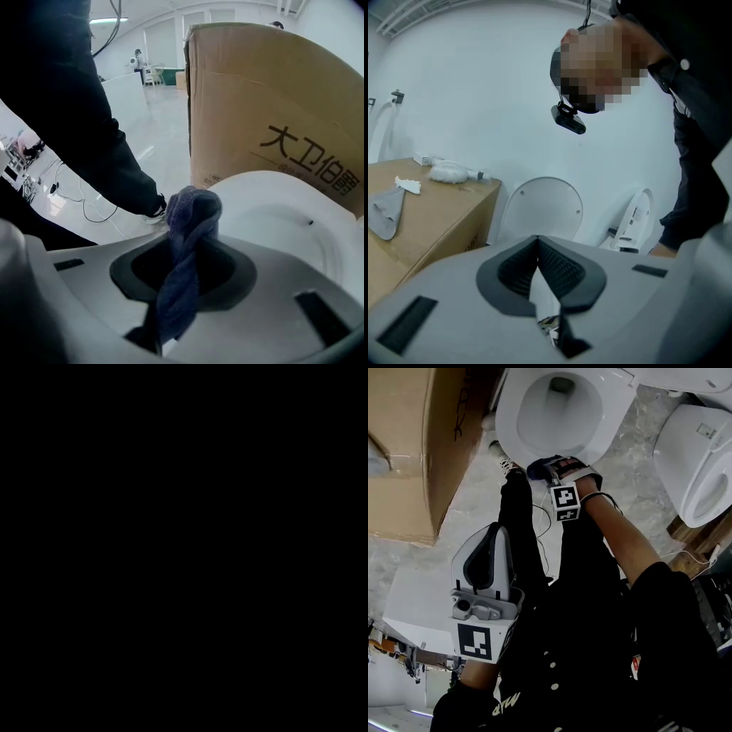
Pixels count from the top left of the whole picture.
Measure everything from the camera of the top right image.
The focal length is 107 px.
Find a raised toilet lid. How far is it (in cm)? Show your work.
Pixel: (541, 209)
Endpoints: (504, 209), (582, 207)
Size in the image = sqrt((582 - 504)**2 + (209 - 207)**2) = 78 px
Actual size ~ 34.6 cm
Distance = focal length * actual size / size in the image = 107 * 34.6 / 78 = 47.5 cm
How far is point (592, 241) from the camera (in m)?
0.80
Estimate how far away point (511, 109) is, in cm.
55.0
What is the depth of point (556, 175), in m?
0.65
